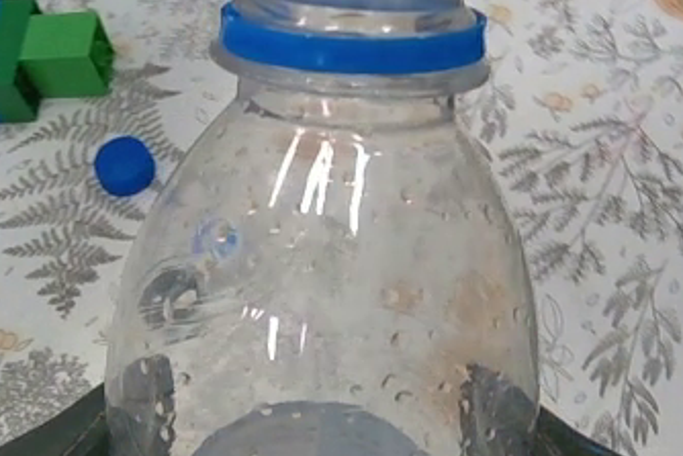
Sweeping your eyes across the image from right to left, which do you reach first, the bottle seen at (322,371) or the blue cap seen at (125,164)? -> The bottle.
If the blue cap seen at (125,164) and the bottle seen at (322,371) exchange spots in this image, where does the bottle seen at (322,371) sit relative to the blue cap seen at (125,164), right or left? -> Left.
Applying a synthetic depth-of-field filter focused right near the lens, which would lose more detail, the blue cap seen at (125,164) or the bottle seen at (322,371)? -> The blue cap.
